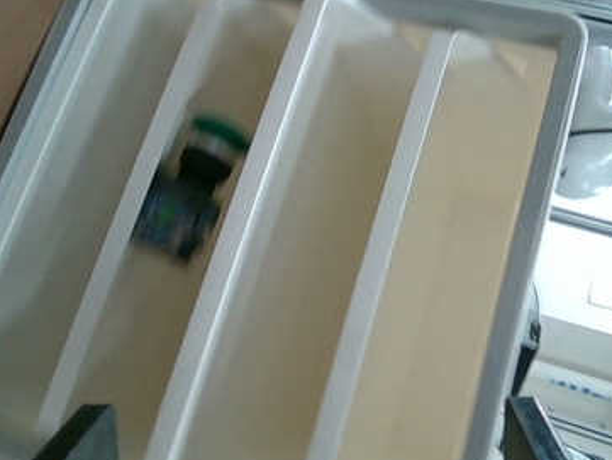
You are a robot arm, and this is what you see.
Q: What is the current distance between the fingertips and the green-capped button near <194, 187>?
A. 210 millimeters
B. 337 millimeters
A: A.
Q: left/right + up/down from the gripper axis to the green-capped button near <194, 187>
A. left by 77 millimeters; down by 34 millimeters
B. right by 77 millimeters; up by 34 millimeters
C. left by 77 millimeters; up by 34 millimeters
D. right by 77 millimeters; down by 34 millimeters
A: C.
